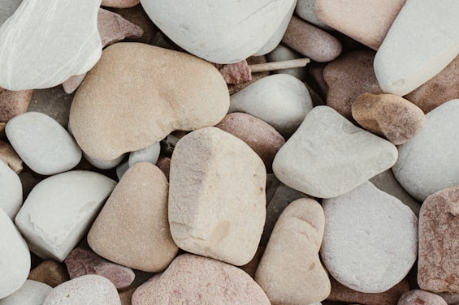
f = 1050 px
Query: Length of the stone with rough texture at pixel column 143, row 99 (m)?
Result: 0.080
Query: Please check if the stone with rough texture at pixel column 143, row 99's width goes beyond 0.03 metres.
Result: yes
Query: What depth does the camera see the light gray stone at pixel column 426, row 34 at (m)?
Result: 0.525
